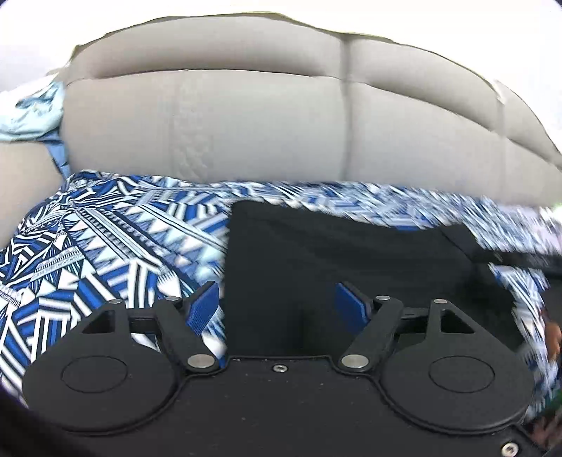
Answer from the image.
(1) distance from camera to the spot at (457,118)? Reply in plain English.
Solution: I'd estimate 57.6 centimetres.
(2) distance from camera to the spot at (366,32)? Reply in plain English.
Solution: It's 49.5 centimetres away.
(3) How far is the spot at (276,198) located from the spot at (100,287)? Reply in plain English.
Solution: Around 30.0 centimetres.
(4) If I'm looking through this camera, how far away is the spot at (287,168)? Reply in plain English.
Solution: I'd say 52.6 centimetres.
